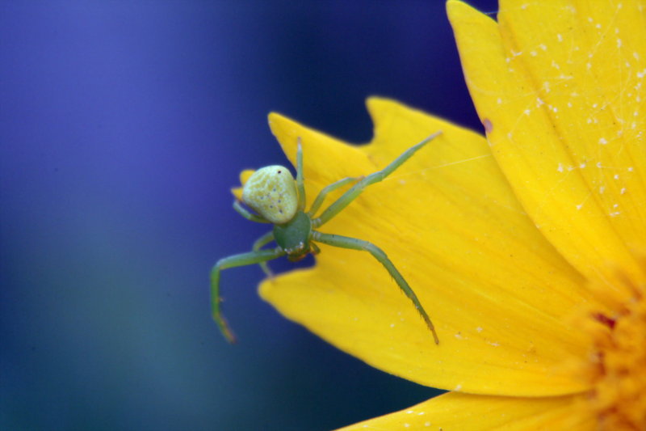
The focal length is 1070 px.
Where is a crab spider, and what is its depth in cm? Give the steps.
Location: (303, 224)
Edge pixels: (211, 271), (440, 132)
Apparent span = √((440 - 211)² + (271 - 132)²) = 268 px
Actual span ≈ 1.6 cm
Distance = focal length · actual span / apparent span = 1070 · 1.6 / 268 = 6.4 cm
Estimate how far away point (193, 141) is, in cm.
7.4
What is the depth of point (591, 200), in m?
0.06
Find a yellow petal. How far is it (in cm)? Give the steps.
Location: (438, 261)
Edge pixels: (270, 116), (571, 392)
Apparent span = √((571 - 270)² + (392 - 116)²) = 408 px
Actual span ≈ 2.2 cm
Distance = focal length · actual span / apparent span = 1070 · 2.2 / 408 = 5.8 cm
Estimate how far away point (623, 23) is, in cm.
5.4
